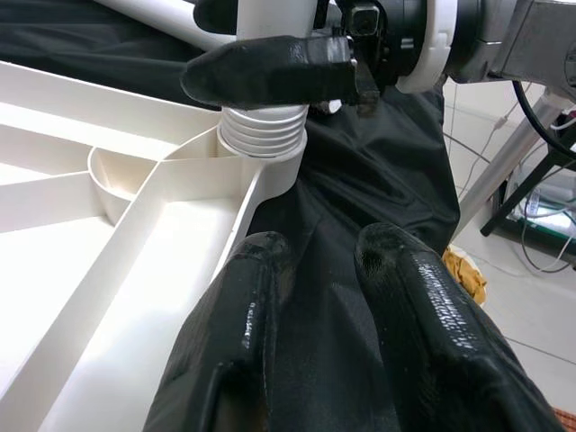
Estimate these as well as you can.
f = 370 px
Point x=259, y=211 — depth? Roughly is fine.
Answer: 21cm
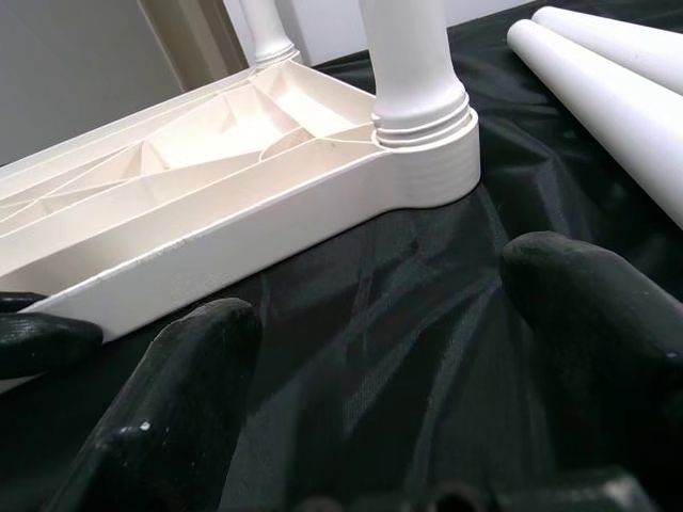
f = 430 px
Point x=426, y=190 — depth? Roughly is fine.
Answer: 20cm
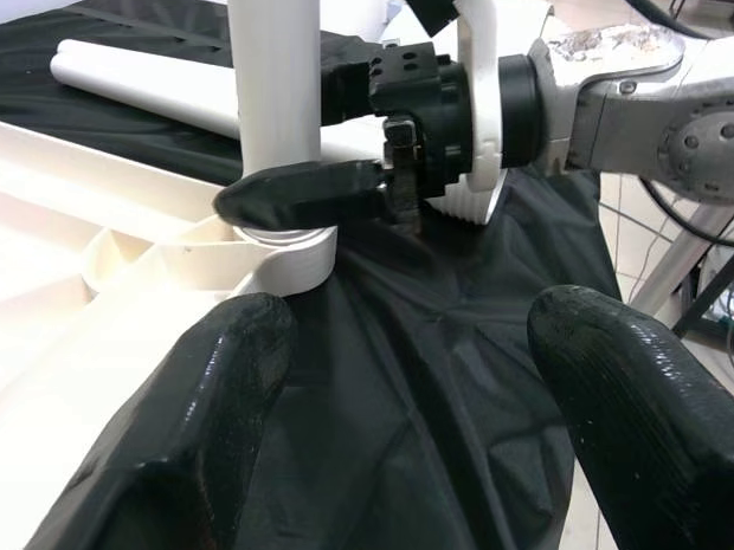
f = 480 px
Point x=696, y=153 — depth? Roughly is fine.
Answer: 18cm
